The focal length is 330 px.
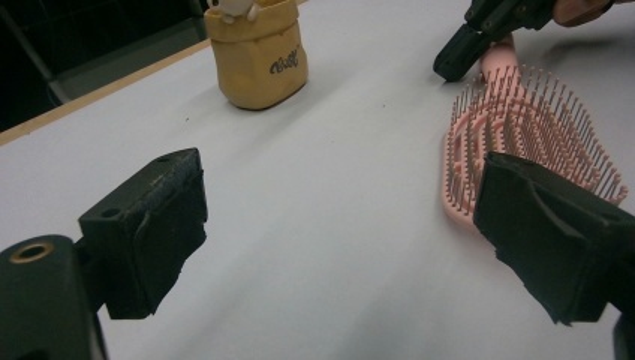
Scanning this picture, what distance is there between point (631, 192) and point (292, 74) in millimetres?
241

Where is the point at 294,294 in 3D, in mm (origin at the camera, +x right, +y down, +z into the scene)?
(-11, 53, 151)

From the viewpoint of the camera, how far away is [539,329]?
12.6 centimetres

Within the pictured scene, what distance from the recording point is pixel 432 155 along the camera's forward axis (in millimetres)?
212

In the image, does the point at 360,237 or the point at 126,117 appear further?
the point at 126,117

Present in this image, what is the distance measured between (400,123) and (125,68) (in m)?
1.728

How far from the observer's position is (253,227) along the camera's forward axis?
7.32 inches

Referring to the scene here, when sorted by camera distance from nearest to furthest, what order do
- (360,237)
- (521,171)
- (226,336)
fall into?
1. (521,171)
2. (226,336)
3. (360,237)

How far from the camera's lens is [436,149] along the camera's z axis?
8.51 inches

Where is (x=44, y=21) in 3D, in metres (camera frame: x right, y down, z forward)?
(-1.108, -0.642, 1.309)

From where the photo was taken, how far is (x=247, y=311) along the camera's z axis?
148mm

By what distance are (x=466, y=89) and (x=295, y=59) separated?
0.479 ft

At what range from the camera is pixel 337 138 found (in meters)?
0.240

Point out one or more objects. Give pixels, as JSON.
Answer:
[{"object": "brush", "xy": [515, 126]}]

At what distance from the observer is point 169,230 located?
0.081 metres

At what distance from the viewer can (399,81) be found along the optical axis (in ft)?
0.963

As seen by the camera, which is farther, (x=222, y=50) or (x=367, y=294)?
(x=222, y=50)

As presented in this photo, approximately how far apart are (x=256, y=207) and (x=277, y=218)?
0.056 ft
